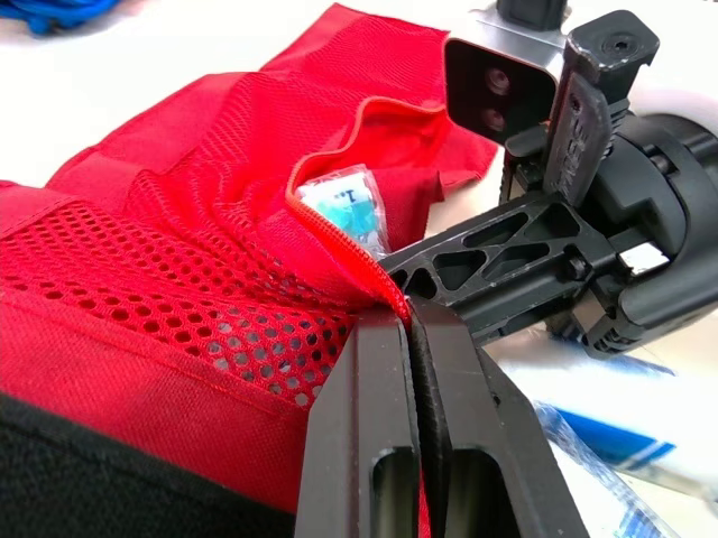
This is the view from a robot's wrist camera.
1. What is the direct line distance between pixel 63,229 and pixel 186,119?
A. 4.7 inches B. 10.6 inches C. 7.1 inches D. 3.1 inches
A.
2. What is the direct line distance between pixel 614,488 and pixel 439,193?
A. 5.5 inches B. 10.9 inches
A.
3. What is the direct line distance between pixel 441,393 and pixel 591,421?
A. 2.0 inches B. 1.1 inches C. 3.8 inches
C.
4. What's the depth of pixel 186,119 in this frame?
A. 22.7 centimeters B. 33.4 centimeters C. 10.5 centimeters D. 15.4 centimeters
A.
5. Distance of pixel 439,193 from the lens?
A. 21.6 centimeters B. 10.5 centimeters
A.
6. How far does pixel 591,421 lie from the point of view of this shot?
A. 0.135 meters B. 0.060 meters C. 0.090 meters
A.
